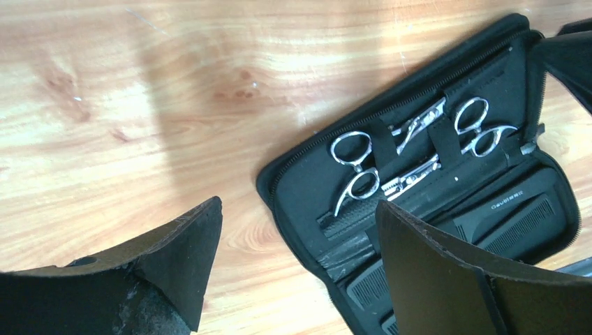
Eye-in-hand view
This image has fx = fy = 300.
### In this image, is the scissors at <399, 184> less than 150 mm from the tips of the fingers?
yep

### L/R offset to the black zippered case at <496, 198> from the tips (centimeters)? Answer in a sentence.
The off-center distance of the black zippered case at <496, 198> from the gripper centerline is 17 cm to the right.

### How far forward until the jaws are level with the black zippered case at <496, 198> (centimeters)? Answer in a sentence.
The approach-axis offset between the TCP and the black zippered case at <496, 198> is 6 cm.

